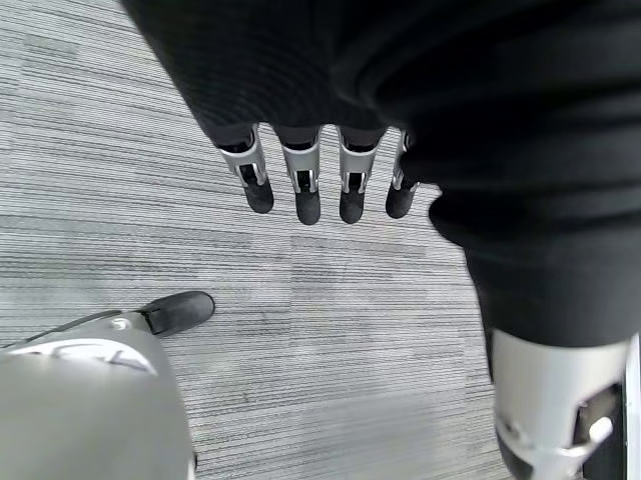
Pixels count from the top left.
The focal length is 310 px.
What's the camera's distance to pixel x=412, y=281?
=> Approximately 0.642 m.
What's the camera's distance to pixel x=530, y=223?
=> Approximately 0.056 m.
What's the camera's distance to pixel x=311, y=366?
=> Approximately 0.567 m.
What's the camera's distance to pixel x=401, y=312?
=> Approximately 0.630 m.
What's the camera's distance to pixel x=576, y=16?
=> Approximately 0.039 m.
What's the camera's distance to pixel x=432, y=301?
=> Approximately 0.657 m.
